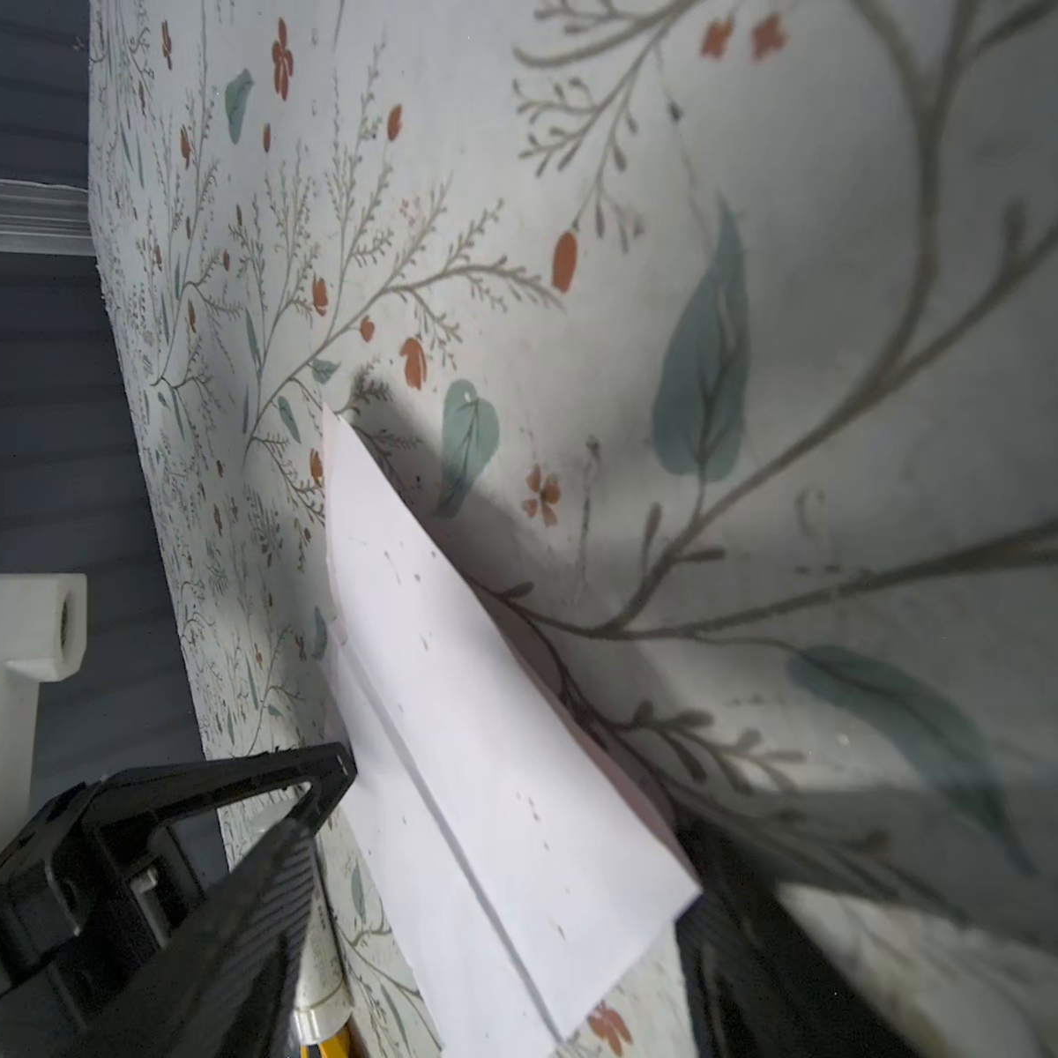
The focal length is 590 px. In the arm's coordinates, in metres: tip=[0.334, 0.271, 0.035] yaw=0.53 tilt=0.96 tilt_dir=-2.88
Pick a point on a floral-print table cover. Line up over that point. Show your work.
Floral-print table cover: pixel (833, 332)
Spot straight below the gripper: (590, 793)
Gap right in the picture ~ 0.032 m
Gap up in the picture ~ 0.074 m
Picture right, in the arm's axes = (cos(yaw), sin(yaw)) = (cos(0.53), sin(0.53)) = (0.863, 0.506)
Picture up, in the arm's axes = (-sin(yaw), cos(yaw)) = (-0.506, 0.863)
Move = gap right * picture right + gap up * picture up = 0.032 * (0.863, 0.506) + 0.074 * (-0.506, 0.863) = (-0.010, 0.080) m
Target = tip + move = (0.334, 0.271) + (-0.010, 0.080) = (0.324, 0.351) m
Distance to move = sqrt((-0.010)**2 + 0.080**2) = 0.081 m
Lined up before the move (within 0.02 m)? 0.081 >= 0.02, so no
